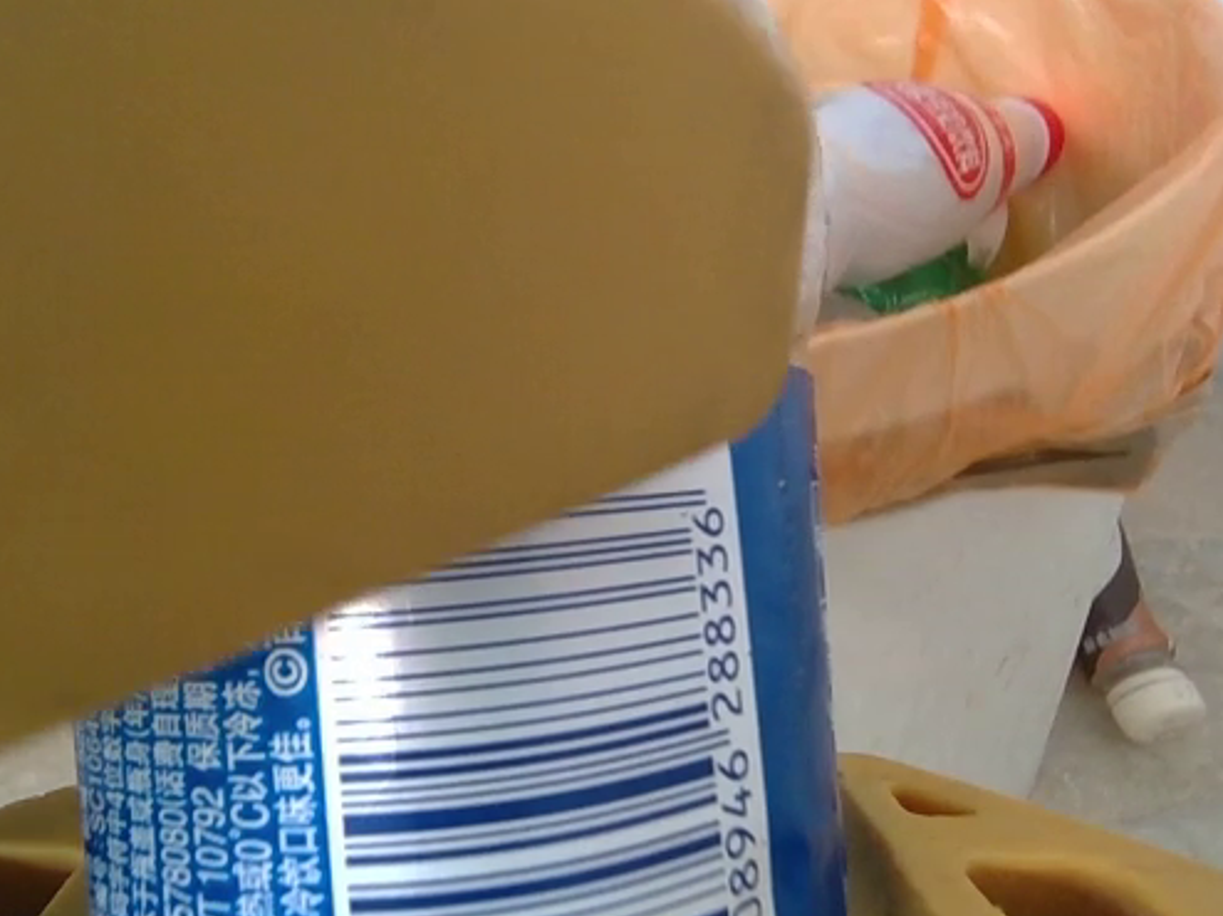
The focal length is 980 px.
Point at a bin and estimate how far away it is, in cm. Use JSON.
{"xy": [1125, 231], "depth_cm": 18.7}
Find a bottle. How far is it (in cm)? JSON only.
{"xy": [479, 800], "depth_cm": 5.0}
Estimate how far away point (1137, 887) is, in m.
0.067
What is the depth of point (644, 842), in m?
0.053
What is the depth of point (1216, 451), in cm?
51.5
